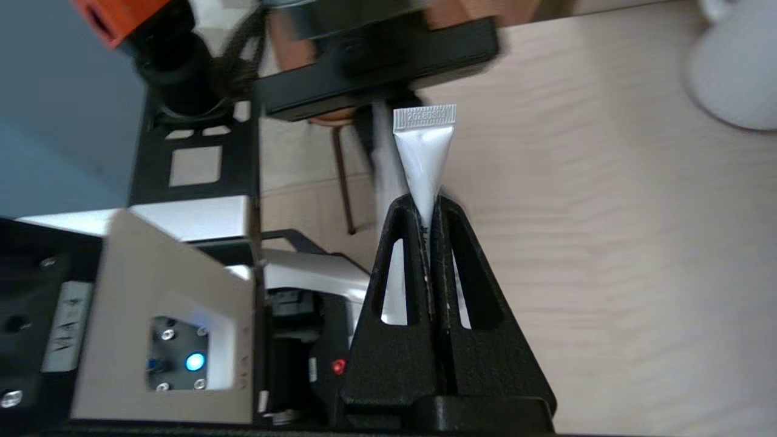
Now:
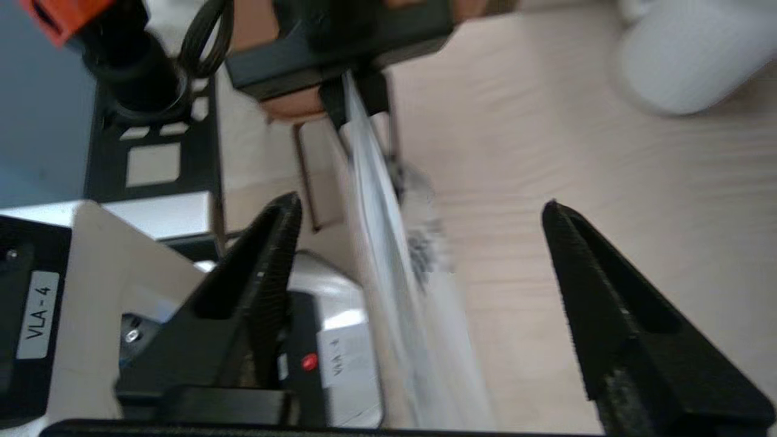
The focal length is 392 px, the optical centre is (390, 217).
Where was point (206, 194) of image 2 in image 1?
[244, 198]
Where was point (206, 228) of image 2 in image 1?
[242, 232]
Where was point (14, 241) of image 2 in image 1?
[49, 250]
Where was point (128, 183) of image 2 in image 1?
[171, 184]
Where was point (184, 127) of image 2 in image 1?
[226, 130]
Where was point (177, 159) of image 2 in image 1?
[218, 161]
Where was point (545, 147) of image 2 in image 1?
[599, 163]
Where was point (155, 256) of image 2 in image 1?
[188, 263]
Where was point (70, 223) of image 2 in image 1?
[105, 232]
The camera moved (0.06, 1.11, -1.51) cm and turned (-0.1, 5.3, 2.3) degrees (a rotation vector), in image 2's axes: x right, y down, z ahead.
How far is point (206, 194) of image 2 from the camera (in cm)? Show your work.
Match in image 1: (244, 198)
Lens distortion: small
With the camera's turn undone = (244, 198) rotated by (0.1, -5.3, -2.3) degrees = (200, 203)
Parallax in y = 203 - 194 = 9 px, too small to triangulate
Estimated depth: about 46.3 cm
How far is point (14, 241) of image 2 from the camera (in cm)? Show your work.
Match in image 1: (49, 250)
Lens distortion: small
With the camera's turn undone = (49, 250) rotated by (0.1, -5.3, -2.3) degrees = (-19, 268)
Parallax in x = -19 - 14 = -33 px
Pixels from centre = -19 - 390 = -409 px
Depth = (focal length * move right - pixels from centre * move ahead) / parallax = (392 * 0.06 - (-409) * (-1.51)) / (-33) = (23.52 - 617.59) / (-33) = -594.07 / (-33) = 18.0 cm
